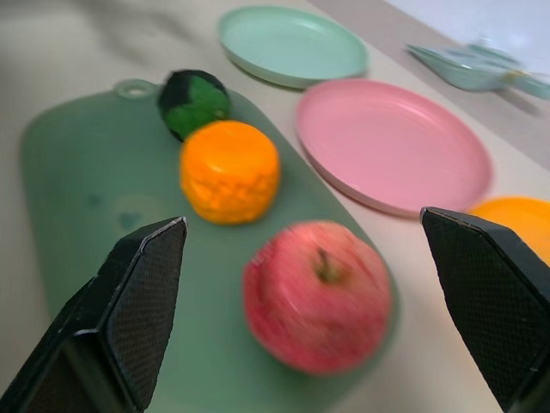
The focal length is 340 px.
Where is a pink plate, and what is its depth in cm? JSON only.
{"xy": [384, 145], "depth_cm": 35.3}
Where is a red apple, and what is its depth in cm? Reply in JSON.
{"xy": [318, 296], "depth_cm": 15.8}
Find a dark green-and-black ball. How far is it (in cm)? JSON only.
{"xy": [193, 99], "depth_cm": 26.6}
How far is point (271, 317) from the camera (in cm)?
16.4
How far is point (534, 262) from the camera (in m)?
0.066
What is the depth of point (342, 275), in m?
0.165
